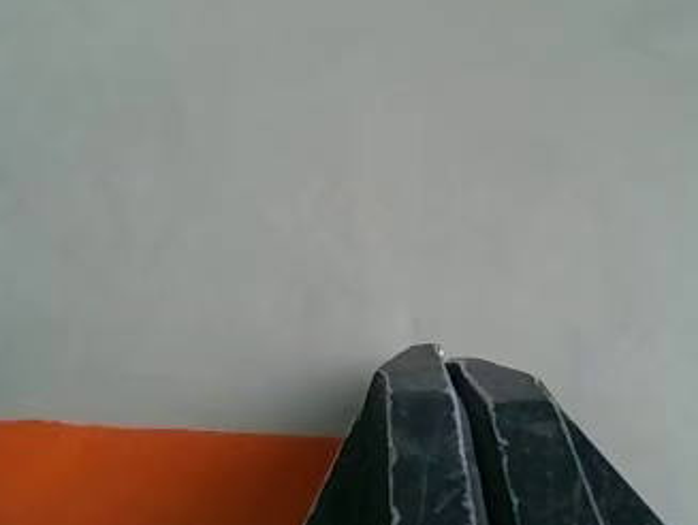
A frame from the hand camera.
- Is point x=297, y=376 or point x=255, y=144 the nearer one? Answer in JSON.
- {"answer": "point x=297, y=376"}
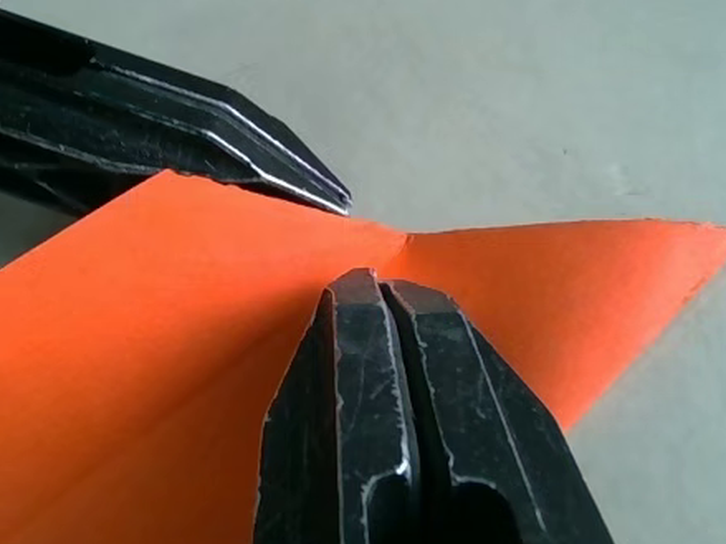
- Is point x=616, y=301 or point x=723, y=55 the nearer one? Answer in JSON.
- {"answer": "point x=616, y=301"}
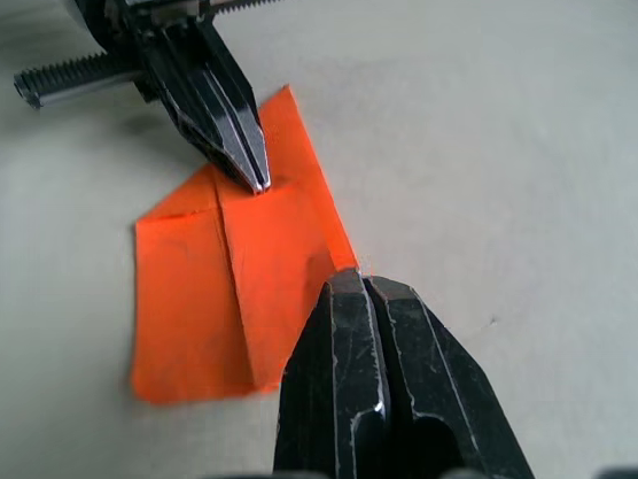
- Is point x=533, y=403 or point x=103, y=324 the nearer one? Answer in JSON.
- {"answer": "point x=533, y=403"}
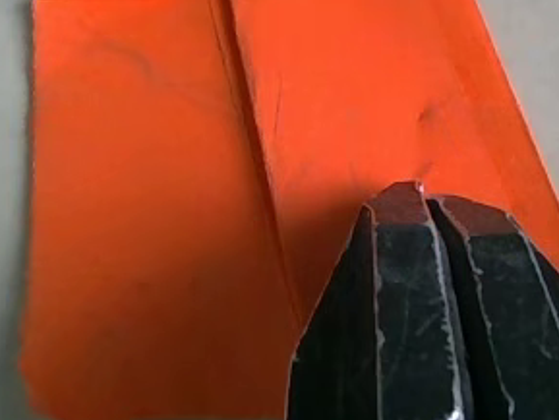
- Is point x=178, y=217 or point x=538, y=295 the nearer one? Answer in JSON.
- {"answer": "point x=538, y=295"}
